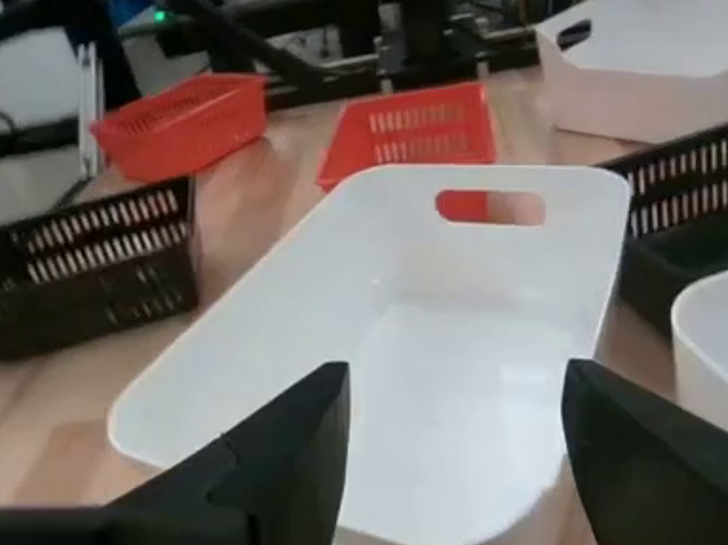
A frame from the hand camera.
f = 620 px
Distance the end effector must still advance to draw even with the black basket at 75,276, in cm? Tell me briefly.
Around 24.3 centimetres forward.
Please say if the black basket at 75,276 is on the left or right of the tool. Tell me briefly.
Left, judging by the image.
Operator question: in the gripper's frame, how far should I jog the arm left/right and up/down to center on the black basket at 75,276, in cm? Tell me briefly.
Move 19.9 centimetres left and 6.8 centimetres down.
